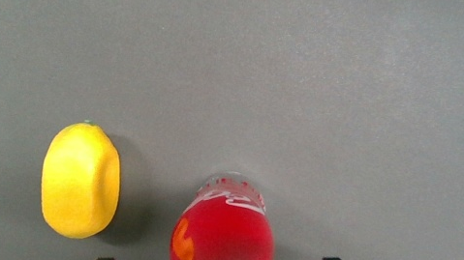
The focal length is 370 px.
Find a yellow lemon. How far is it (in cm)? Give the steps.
Location: (81, 159)
Edges: (80, 123), (80, 237)
Apparent size = 237 − 123 = 114 px
True size ≈ 7.6 cm
Depth = focal length × true size ÷ apparent size = 370 × 7.6 ÷ 114 = 24.7 cm
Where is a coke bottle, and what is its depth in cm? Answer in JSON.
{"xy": [221, 240], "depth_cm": 14.8}
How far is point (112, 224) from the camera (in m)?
0.283
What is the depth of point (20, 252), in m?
0.283
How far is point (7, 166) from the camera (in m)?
0.281
